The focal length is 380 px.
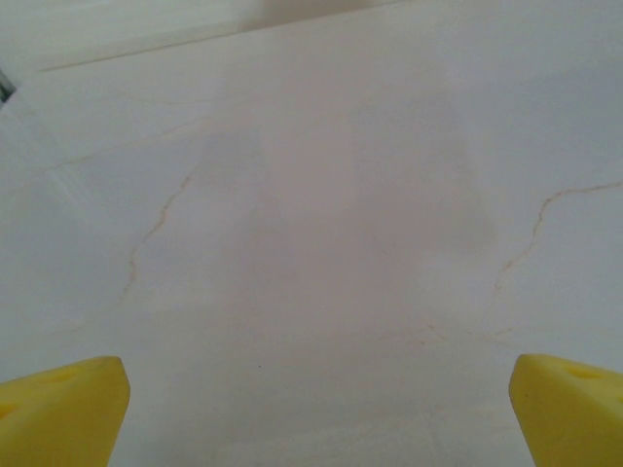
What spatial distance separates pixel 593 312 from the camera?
153 mm

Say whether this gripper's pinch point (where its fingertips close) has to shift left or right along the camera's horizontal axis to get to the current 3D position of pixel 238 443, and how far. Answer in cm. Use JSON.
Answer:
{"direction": "left", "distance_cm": 2.9}

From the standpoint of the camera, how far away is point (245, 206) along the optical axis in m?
0.22

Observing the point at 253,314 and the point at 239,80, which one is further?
the point at 239,80

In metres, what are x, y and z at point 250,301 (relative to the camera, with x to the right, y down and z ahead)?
(-0.029, 0.032, 0.181)

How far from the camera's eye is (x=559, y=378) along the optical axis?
76 millimetres

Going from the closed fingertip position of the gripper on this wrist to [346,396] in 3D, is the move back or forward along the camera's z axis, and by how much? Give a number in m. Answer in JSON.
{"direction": "forward", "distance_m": 0.053}

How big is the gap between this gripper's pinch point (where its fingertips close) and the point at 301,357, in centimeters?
6.8

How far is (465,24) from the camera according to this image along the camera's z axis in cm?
33.3

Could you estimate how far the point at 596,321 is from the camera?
15.1cm

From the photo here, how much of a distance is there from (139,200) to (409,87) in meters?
0.20

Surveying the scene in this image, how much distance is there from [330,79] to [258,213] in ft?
0.49

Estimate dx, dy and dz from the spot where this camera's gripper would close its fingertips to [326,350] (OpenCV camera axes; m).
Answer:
(0.004, 0.014, 0.066)

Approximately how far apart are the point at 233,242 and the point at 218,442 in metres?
0.10

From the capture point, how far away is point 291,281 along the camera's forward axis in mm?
185

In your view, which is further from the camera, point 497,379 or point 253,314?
point 253,314

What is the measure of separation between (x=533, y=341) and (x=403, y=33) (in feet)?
0.95

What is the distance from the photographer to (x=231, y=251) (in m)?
0.20

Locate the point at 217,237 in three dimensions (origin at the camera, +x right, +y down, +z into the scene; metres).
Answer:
(-0.052, 0.003, 0.211)

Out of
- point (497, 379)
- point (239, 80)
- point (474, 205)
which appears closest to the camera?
point (497, 379)

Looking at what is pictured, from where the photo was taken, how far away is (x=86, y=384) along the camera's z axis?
0.261 feet

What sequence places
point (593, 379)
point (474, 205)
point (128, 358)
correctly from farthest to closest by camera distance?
point (474, 205) > point (128, 358) > point (593, 379)

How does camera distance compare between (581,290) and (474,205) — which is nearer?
(581,290)

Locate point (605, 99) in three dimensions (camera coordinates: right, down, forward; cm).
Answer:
(18.5, -8.4, 23.9)

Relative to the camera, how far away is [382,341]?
0.519 feet

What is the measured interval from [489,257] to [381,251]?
0.05 meters

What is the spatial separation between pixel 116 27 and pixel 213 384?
40.2cm
